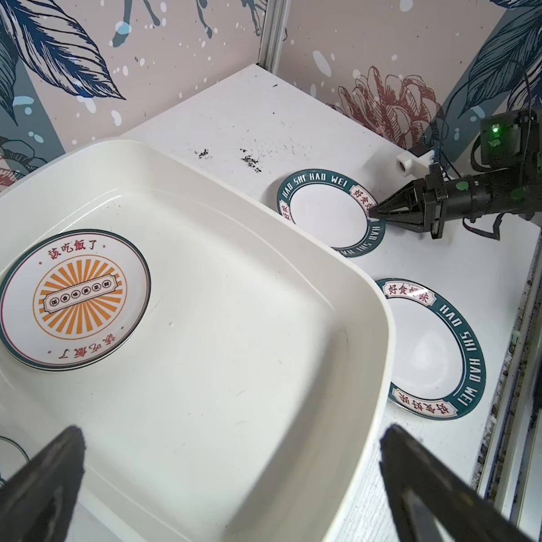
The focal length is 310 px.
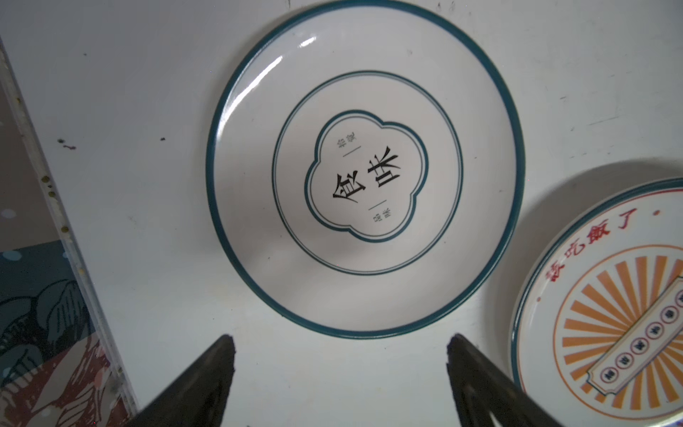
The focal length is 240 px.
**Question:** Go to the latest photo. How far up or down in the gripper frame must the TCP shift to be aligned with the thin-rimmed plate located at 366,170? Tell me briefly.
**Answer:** Jog 1.6 inches up.

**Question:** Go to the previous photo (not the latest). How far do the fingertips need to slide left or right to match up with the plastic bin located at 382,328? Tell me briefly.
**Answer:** Estimate: 6.7 inches right.

